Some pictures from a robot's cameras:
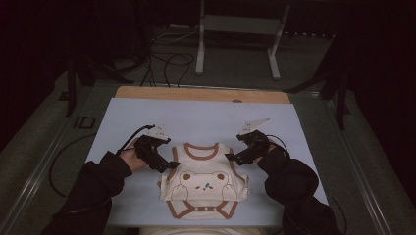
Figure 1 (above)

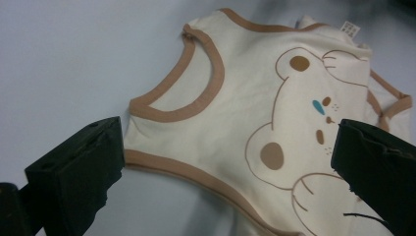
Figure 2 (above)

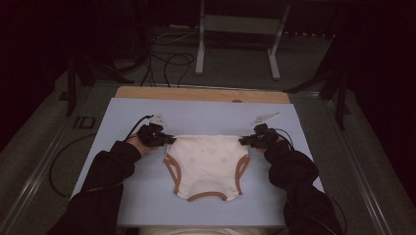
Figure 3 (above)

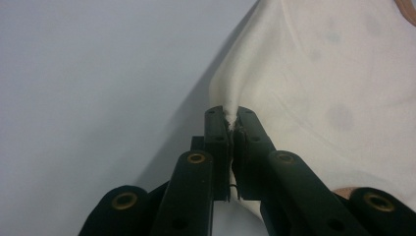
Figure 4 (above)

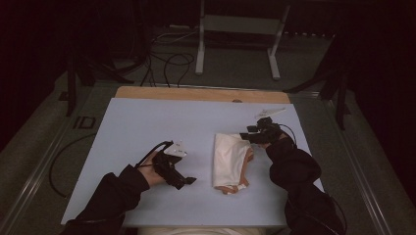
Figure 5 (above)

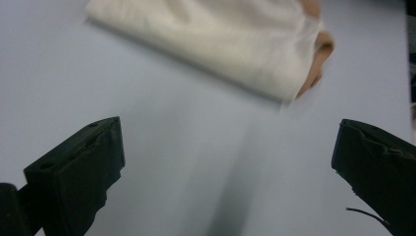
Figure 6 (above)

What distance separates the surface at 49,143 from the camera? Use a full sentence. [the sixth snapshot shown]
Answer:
By my estimate, the surface at 49,143 is 15.6 centimetres from the camera.
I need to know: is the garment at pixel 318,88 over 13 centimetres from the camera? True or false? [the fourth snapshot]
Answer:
true
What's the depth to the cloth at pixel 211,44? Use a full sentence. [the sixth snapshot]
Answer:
Relative to the camera, the cloth at pixel 211,44 sits at a depth of 19.0 centimetres.
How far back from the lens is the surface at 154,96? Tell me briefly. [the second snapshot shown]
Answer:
The surface at 154,96 sits 21.1 centimetres from the camera.
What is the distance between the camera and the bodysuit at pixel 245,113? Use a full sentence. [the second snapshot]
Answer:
The distance from the camera to the bodysuit at pixel 245,113 is 21.0 centimetres.
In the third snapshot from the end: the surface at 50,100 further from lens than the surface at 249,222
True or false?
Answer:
true
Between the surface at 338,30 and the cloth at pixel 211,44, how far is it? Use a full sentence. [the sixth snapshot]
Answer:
Measured in 3D, the distance from the cloth at pixel 211,44 to the surface at 338,30 is 15.4 centimetres.
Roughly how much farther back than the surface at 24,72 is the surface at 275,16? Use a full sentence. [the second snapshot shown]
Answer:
Compared with the surface at 24,72, the surface at 275,16 is farther from the lens by 6.7 centimetres.
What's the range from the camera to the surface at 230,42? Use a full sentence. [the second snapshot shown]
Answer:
The surface at 230,42 appears at a camera distance of 25.1 centimetres.
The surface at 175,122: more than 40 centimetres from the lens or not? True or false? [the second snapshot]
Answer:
false
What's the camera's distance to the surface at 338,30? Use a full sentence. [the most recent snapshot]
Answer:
By my estimate, the surface at 338,30 is 23.7 centimetres from the camera.
